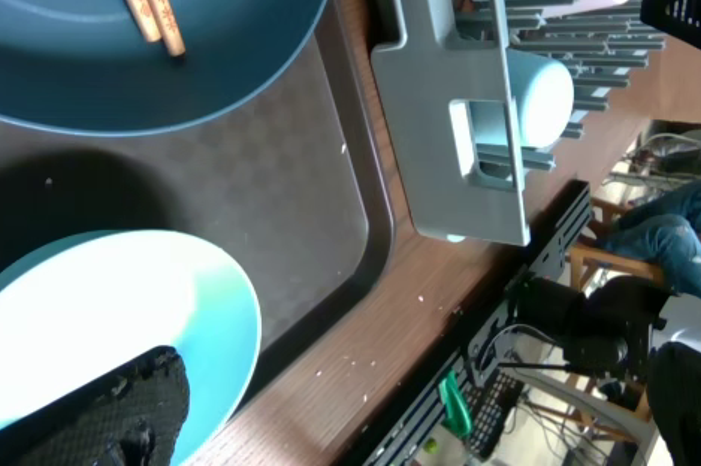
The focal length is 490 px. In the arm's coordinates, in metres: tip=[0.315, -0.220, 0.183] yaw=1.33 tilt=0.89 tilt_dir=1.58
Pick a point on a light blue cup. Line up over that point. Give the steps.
Light blue cup: pixel (66, 293)
Where the gripper would land: (84, 199)
Offset right in the image ≈ -0.014 m
Offset up in the image ≈ -0.039 m
Image right, in the arm's axes = (cos(yaw), sin(yaw)) = (cos(1.33), sin(1.33)) = (0.238, 0.971)
Image up, in the arm's axes = (-sin(yaw), cos(yaw)) = (-0.971, 0.238)
Move = offset right * image right + offset up * image up = -0.014 * (0.238, 0.971) + (-0.039) * (-0.971, 0.238) = (0.035, -0.023) m
Target = tip + move = (0.315, -0.220) + (0.035, -0.023) = (0.350, -0.243) m
Distance to move = sqrt(0.035^2 + (-0.023)^2) = 0.042 m
Lined up before moving (within 0.02 m)? 0.042 >= 0.02, so no
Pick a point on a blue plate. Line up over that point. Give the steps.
Blue plate: pixel (45, 63)
Where the gripper would land: (84, 199)
Offset right in the image ≈ -0.008 m
Offset up in the image ≈ 0.058 m
Image right, in the arm's axes = (cos(yaw), sin(yaw)) = (cos(1.33), sin(1.33)) = (0.238, 0.971)
Image up, in the arm's axes = (-sin(yaw), cos(yaw)) = (-0.971, 0.238)
Move = offset right * image right + offset up * image up = -0.008 * (0.238, 0.971) + 0.058 * (-0.971, 0.238) = (-0.058, 0.006) m
Target = tip + move = (0.315, -0.220) + (-0.058, 0.006) = (0.257, -0.214) m
Distance to move = sqrt((-0.058)^2 + 0.006^2) = 0.058 m
Lined up before moving (within 0.02 m)? 0.058 >= 0.02, so no
